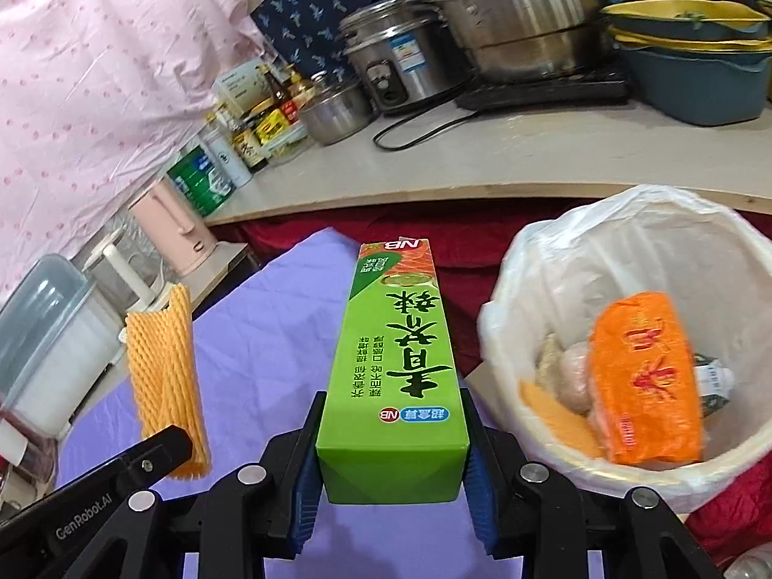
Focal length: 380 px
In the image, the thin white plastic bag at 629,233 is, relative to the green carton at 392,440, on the right.
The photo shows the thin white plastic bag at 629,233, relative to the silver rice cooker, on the right.
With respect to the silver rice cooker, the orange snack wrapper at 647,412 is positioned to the right in the frame.
